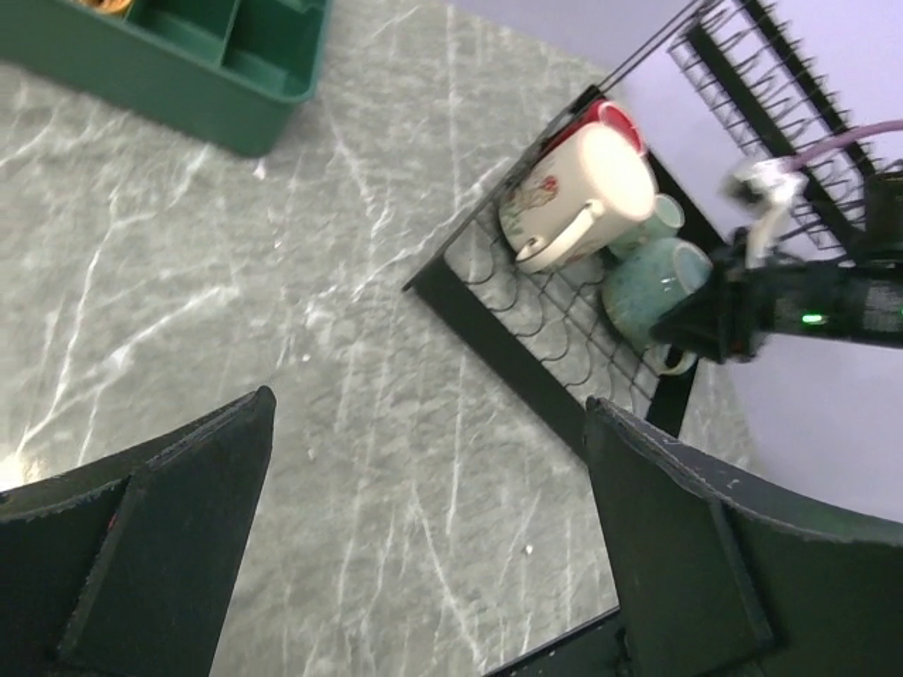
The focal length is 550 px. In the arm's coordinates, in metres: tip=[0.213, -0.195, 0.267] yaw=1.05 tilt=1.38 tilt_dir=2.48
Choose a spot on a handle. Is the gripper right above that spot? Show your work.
Handle: at (538, 254)
Spot straight below the gripper: (203, 516)
Gap right in the picture ≈ 0.208 m
Gap up in the picture ≈ 0.226 m
Picture right, in the arm's axes = (cos(yaw), sin(yaw)) = (cos(1.05), sin(1.05)) = (0.498, 0.867)
Picture up, in the arm's axes = (-sin(yaw), cos(yaw)) = (-0.867, 0.498)
Move = gap right * picture right + gap up * picture up = 0.208 * (0.498, 0.867) + 0.226 * (-0.867, 0.498) = (-0.092, 0.293) m
Target = tip + move = (0.213, -0.195) + (-0.092, 0.293) = (0.121, 0.098) m
Length of the move = sqrt((-0.092)^2 + 0.293^2) = 0.307 m
Lined up (within 0.02 m)? 0.307 >= 0.02, so no
